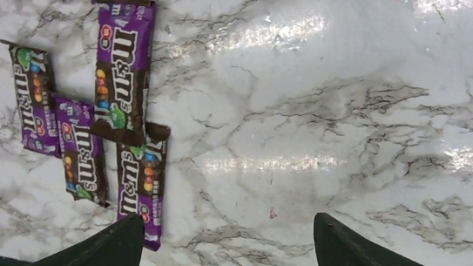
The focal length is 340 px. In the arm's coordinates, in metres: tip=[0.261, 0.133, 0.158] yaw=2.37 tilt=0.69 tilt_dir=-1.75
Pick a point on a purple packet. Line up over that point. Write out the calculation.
Purple packet: at (127, 18)
Going straight down, the gripper lands at: (308, 148)
Error right in the picture ≈ -0.153 m
Error up in the picture ≈ 0.103 m
Picture right, in the arm's axes = (cos(yaw), sin(yaw)) = (cos(2.37), sin(2.37)) = (-0.717, 0.697)
Picture up, in the arm's axes = (-sin(yaw), cos(yaw)) = (-0.697, -0.717)
Move = error right × picture right + error up × picture up = -0.153 × (-0.717, 0.697) + 0.103 × (-0.697, -0.717) = (0.038, -0.180) m
New position = tip + move = (0.261, 0.133) + (0.038, -0.180) = (0.299, -0.047) m
Distance to move = √(0.038² + (-0.180)²) = 0.184 m
Lined up to begin with (within 0.02 m)? 0.184 ≥ 0.02, so no
